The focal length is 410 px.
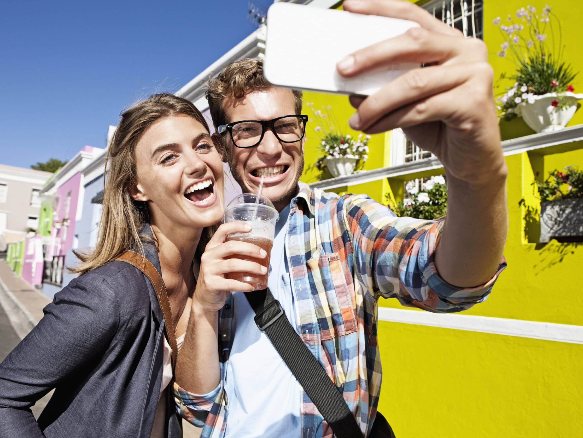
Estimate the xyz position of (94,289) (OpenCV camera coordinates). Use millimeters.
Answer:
(-744, 264, 1544)

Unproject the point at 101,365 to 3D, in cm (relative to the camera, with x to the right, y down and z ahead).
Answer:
(-72, 55, 154)

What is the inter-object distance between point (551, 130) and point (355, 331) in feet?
9.16

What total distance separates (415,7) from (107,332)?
1.43 metres

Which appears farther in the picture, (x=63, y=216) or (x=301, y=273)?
(x=63, y=216)

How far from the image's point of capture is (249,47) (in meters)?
6.56

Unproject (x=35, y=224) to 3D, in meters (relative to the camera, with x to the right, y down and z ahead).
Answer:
(-27.35, 0.57, 43.84)

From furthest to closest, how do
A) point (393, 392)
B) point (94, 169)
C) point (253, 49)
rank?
point (94, 169), point (253, 49), point (393, 392)

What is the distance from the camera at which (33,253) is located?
70.1 feet

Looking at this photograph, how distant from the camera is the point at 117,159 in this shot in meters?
2.19

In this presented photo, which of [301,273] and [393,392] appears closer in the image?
[301,273]

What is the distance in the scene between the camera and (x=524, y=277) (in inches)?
132

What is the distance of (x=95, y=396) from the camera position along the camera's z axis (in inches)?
59.5

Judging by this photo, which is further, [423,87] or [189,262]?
[189,262]

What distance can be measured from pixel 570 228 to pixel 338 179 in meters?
2.64

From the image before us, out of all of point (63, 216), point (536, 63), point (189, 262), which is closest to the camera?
point (189, 262)

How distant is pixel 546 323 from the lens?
10.3 feet

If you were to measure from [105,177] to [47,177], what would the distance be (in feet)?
160

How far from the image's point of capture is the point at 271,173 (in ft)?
6.14

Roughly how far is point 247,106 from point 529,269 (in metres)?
2.75

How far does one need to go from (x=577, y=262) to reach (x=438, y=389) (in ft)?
5.40

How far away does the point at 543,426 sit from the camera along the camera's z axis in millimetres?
3050

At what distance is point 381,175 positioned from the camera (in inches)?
182
